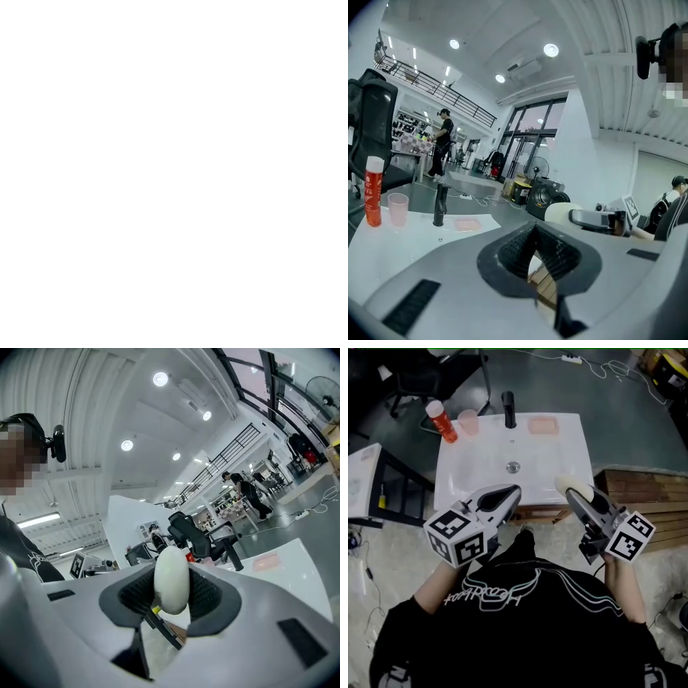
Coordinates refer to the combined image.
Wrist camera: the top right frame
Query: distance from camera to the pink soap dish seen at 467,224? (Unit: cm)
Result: Approx. 44.7 centimetres
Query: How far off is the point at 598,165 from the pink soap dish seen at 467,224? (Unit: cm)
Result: Approx. 271.2 centimetres
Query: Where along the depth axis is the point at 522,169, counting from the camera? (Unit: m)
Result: Approx. 4.206 metres
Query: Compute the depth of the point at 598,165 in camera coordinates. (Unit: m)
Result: Approx. 2.018 metres
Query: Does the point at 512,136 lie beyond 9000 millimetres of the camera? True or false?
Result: False
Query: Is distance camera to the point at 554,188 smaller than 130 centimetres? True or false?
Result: False
